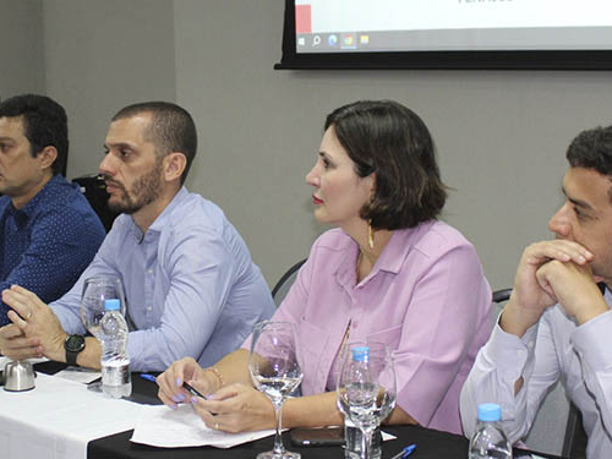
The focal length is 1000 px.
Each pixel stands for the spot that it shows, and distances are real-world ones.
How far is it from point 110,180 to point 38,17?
186 inches

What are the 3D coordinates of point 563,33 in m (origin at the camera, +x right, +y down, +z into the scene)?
(0.86, -0.66, 3.47)

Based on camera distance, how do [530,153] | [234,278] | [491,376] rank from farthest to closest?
[530,153], [234,278], [491,376]

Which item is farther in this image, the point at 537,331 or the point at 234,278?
the point at 234,278

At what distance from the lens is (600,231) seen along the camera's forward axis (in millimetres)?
1761

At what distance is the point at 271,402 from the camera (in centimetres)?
167

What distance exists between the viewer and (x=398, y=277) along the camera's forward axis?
2.00 meters

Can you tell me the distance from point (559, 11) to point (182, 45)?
1.82 metres

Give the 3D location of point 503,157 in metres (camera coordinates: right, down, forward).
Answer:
(0.72, -0.26, 3.73)

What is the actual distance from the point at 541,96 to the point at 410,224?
174 cm

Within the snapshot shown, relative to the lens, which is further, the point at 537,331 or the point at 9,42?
the point at 9,42

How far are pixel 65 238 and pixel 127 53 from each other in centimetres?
389

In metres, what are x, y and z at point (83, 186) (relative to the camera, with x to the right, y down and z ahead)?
(-1.27, -0.25, 5.67)

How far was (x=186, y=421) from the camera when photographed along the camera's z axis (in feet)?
5.72

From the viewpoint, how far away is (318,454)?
160 cm

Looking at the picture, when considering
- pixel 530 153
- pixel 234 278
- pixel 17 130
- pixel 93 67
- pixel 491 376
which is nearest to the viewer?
pixel 491 376

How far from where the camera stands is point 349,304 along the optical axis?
2108 millimetres

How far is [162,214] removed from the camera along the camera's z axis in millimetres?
2538

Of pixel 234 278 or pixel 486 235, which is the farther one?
pixel 486 235

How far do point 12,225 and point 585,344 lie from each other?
72.8 inches

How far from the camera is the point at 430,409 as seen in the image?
1863 millimetres

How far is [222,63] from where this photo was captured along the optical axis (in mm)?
4477

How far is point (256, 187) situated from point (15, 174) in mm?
1707
